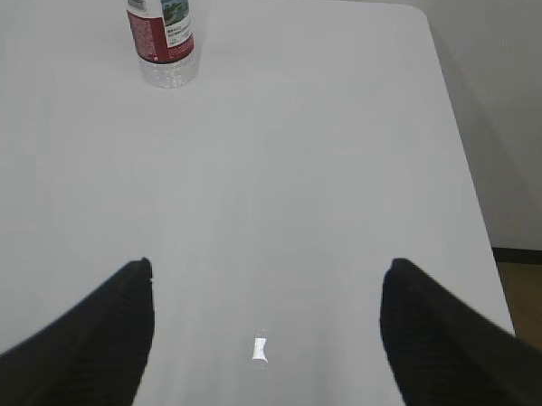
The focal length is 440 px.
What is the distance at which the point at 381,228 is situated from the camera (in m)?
0.393

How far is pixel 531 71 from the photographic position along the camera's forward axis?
0.674m

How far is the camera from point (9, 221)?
15.04 inches

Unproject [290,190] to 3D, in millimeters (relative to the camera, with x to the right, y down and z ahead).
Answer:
(18, -12, 412)

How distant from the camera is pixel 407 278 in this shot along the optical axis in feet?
0.341

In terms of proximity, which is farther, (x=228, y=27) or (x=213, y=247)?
(x=228, y=27)

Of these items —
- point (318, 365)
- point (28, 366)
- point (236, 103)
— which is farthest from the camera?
point (236, 103)

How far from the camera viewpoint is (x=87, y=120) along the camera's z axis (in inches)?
17.85

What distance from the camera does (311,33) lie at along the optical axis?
0.554m

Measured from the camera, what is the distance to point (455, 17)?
615mm

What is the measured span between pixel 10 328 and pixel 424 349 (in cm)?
33.1

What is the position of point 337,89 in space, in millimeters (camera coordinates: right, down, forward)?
(75, -128, 495)

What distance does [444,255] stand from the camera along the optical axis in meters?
0.381

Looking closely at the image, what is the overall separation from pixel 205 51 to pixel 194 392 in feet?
1.241

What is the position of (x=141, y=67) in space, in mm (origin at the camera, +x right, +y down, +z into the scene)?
(-142, -149, 481)

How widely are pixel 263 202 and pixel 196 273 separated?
0.293ft

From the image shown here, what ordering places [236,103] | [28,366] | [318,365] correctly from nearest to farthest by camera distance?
[28,366] < [318,365] < [236,103]

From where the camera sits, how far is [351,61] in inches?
20.61

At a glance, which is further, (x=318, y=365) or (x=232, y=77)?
(x=232, y=77)

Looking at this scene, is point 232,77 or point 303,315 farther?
point 232,77

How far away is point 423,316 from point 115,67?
493 millimetres

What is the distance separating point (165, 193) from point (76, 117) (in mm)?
140

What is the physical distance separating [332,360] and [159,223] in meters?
0.180
